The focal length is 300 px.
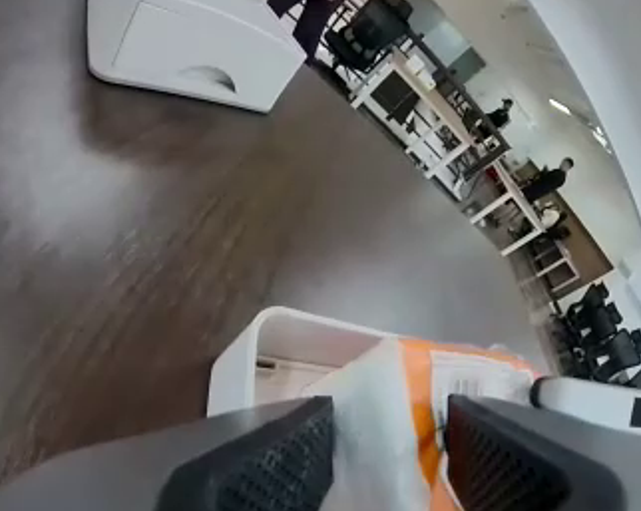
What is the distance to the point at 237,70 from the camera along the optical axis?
0.27 metres

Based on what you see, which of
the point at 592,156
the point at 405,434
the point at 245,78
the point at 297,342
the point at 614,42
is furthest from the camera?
the point at 592,156

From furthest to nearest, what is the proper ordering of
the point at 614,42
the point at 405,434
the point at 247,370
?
the point at 614,42 → the point at 247,370 → the point at 405,434

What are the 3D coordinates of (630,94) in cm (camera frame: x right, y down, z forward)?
(349.0, -197.3, 208.5)

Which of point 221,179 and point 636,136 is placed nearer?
point 221,179

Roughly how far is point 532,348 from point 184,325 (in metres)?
0.60

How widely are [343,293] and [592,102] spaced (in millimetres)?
4025

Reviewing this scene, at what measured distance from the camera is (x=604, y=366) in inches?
95.86

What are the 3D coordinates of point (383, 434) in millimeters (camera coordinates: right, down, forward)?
(18, 59, 87)

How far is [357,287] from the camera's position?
27.3 cm

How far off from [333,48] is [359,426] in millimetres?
3060

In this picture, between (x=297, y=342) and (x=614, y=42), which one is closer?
(x=297, y=342)

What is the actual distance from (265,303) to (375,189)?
0.28 m

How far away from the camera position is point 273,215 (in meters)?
0.26

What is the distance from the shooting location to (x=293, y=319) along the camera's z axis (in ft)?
0.44

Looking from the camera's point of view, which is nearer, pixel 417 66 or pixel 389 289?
pixel 389 289

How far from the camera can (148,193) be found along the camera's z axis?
193mm

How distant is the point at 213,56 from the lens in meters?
0.25

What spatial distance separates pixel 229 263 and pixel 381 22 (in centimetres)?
310.8

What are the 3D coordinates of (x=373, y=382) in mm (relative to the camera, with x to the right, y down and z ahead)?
(19, 50, 110)

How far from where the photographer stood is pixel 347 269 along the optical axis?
279 mm

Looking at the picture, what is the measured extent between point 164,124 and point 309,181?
5.97 inches

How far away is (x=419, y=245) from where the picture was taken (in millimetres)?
410
